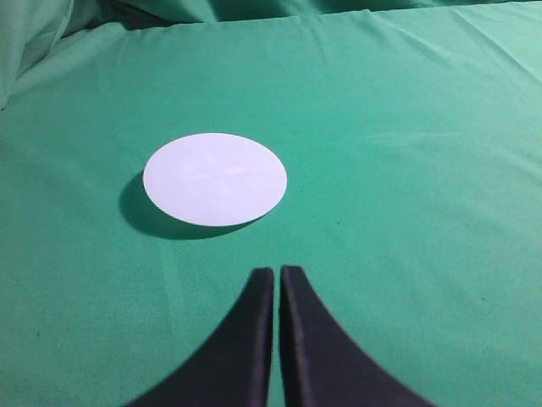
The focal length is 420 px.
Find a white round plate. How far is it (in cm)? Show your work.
Pixel: (214, 179)
Edges: (142, 179), (286, 179)
Size in pixels = 286 - 142 = 144 px
True size: about 11.6 cm
Depth = focal length * true size / size in pixels = 420 * 11.6 / 144 = 33.8 cm
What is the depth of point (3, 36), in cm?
46.5
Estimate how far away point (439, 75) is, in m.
0.49
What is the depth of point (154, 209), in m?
0.33
